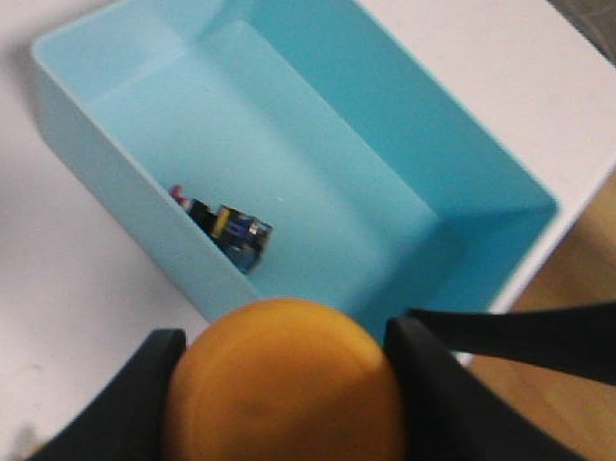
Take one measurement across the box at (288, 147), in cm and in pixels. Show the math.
Physical span ≈ 24.6 cm
Edge pixels: (164, 270), (395, 42)
Apparent span = √((395 − 164)² + (270 − 42)²) = 325 px
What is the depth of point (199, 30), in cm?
53.3
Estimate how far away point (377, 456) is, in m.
0.087
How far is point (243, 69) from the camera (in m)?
0.549
